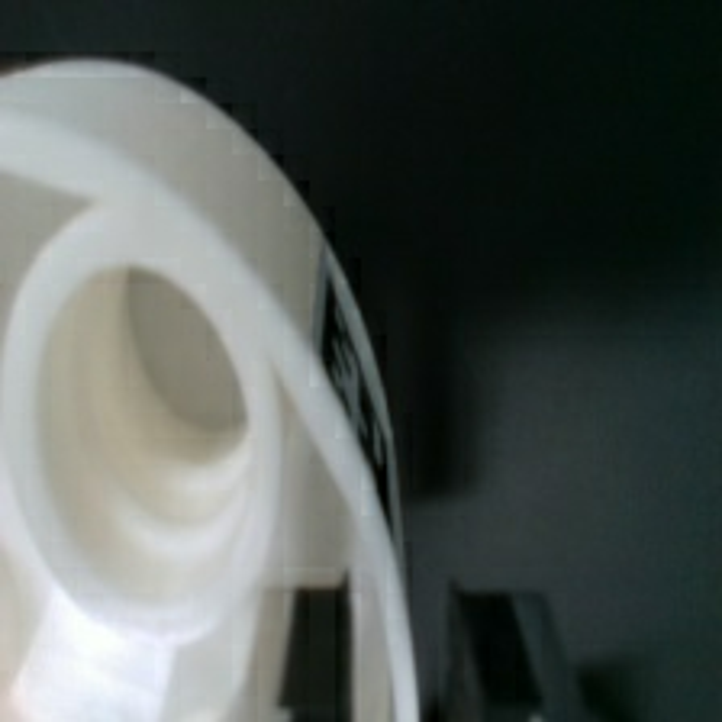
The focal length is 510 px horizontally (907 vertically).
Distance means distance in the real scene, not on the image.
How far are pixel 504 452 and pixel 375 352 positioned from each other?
0.089 feet

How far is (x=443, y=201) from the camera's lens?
0.280 feet

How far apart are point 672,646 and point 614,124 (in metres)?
0.065

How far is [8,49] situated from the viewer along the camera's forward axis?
0.079 m

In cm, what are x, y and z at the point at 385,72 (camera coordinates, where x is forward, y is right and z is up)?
(8.1, 0.3, 2.5)

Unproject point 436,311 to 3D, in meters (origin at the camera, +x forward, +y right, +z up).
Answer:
(0.089, 0.012, 0.004)

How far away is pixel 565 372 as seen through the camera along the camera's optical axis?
93 mm

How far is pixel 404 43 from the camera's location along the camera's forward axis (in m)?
0.080

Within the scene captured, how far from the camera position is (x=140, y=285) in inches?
3.25

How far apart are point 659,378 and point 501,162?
3.8 centimetres

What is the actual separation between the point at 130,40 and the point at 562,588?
0.316 ft

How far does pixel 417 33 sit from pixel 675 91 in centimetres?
4.2

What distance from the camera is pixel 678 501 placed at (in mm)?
99

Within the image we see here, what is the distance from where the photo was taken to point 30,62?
0.261 feet

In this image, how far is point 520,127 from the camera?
3.26 inches

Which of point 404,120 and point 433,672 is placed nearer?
point 404,120

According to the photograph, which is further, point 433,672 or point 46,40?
point 433,672

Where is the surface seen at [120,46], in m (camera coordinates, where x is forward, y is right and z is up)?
(0.079, -0.038, 0.027)

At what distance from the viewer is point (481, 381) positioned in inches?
3.65

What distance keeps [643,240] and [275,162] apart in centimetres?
6.2
